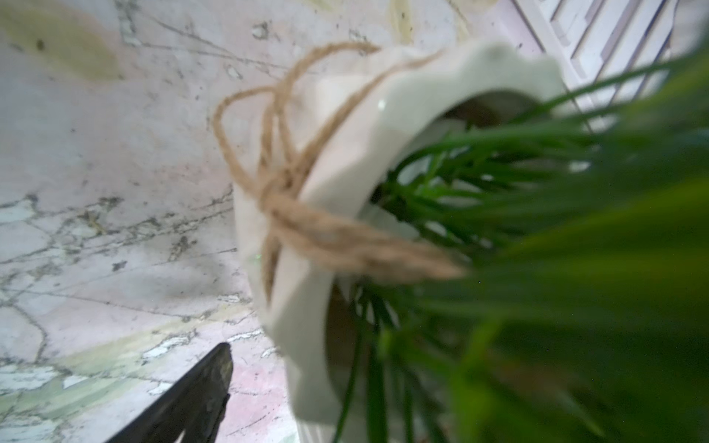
Q1. Looking at this photo, what's the depth of point (192, 41)?
A) 125 millimetres B) 190 millimetres C) 82 millimetres
A1. C

Q2. Estimate the camera's range to point (243, 84).
A) 92 millimetres B) 52 millimetres
A2. A

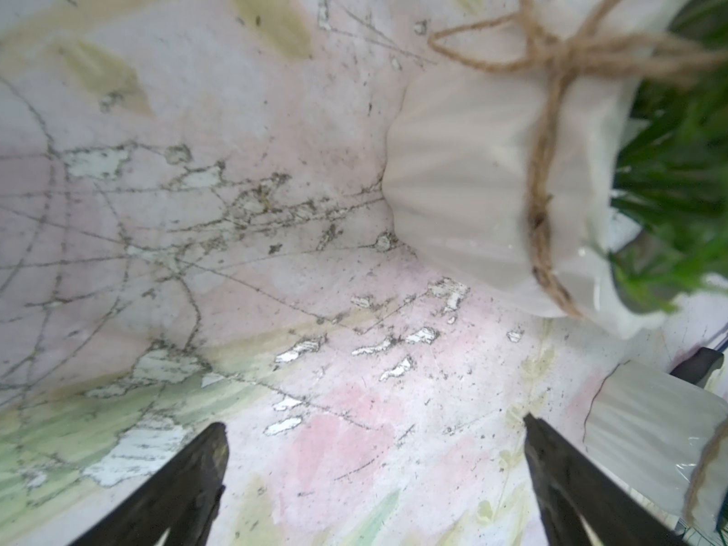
Q3. Looking at this photo, what's the depth of point (594, 407)?
A) 113 millimetres B) 247 millimetres
A3. B

Q4. Estimate the camera's range to the floral mat at pixel (183, 236).
A) 101 millimetres B) 46 millimetres C) 21 millimetres
A4. A

